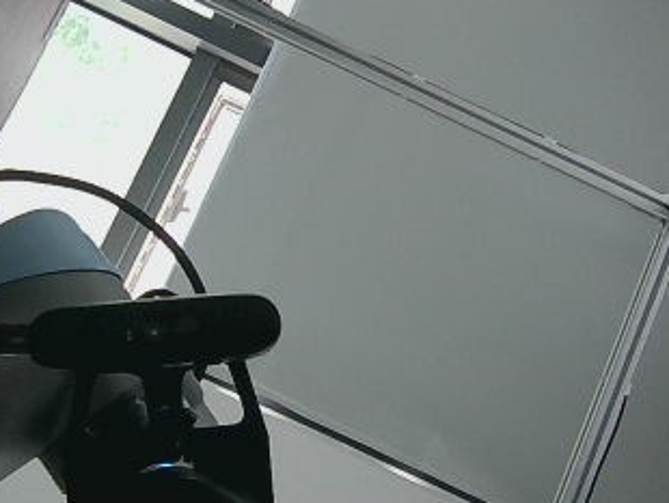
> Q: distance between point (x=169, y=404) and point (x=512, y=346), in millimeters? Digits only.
1887
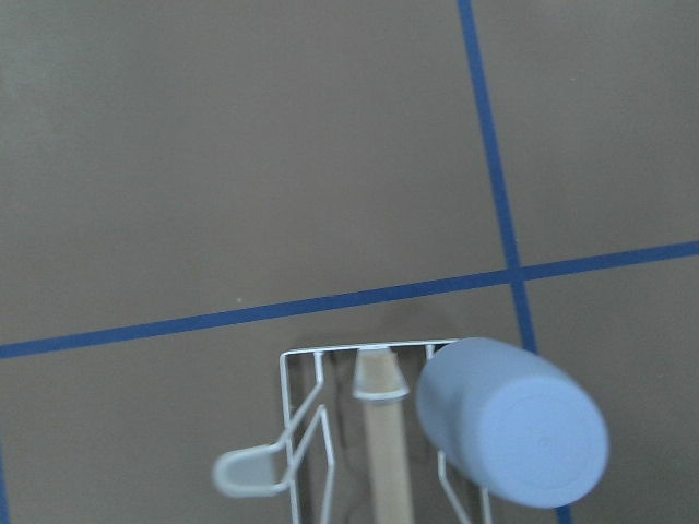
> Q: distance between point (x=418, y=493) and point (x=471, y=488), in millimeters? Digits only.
37
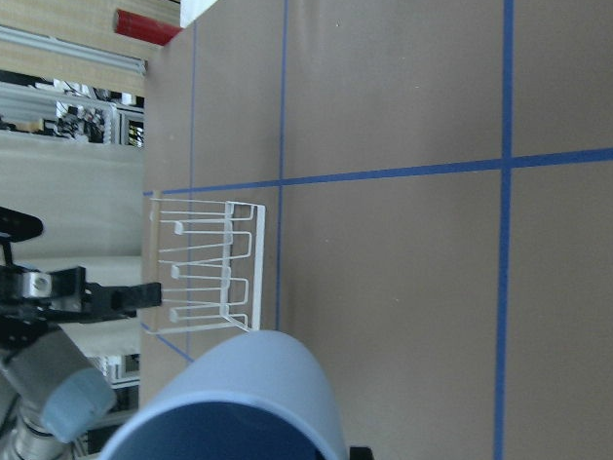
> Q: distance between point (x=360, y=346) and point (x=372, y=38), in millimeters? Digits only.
393
